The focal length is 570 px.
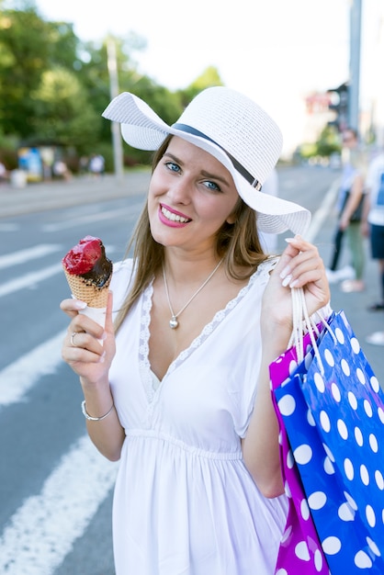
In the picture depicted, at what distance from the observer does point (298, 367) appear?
1.15 metres

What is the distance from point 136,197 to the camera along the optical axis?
26562mm

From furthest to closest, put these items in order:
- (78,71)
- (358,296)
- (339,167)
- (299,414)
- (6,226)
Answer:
(339,167) → (78,71) → (6,226) → (358,296) → (299,414)

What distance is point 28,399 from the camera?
447 centimetres

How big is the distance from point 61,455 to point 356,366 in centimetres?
280

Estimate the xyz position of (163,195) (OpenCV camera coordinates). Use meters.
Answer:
(-0.08, -0.26, 1.64)

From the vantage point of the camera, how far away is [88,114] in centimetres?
4528

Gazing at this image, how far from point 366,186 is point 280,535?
20.6 feet

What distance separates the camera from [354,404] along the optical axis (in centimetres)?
120

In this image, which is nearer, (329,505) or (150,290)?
(329,505)

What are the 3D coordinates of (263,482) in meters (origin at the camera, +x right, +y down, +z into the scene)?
(0.18, 0.50, 1.46)

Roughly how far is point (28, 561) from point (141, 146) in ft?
6.46

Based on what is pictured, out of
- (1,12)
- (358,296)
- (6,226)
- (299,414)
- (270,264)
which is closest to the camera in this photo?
(299,414)

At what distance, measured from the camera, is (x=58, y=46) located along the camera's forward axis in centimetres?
5147

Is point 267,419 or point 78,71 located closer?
point 267,419

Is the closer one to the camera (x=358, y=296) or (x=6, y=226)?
(x=358, y=296)

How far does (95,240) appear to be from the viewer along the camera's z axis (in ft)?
4.66

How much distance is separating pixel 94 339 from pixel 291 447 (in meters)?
0.58

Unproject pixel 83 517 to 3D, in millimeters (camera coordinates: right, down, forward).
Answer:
(-567, 1199, 2984)

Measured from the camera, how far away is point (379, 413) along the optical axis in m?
1.29

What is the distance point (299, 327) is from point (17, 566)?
2.08 metres

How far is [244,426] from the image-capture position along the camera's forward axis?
148 centimetres

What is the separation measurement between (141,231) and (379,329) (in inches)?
183
